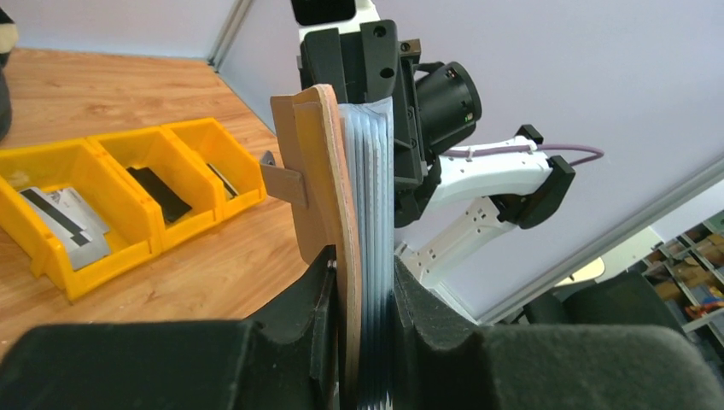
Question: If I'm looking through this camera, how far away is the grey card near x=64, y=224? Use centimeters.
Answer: 46.6 cm

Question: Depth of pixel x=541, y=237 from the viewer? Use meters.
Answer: 0.840 m

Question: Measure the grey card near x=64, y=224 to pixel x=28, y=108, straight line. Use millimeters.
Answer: 231 mm

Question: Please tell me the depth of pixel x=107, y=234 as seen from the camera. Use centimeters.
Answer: 49.8 cm

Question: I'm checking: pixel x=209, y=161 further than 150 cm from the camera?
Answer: No

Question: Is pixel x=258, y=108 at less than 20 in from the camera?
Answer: No

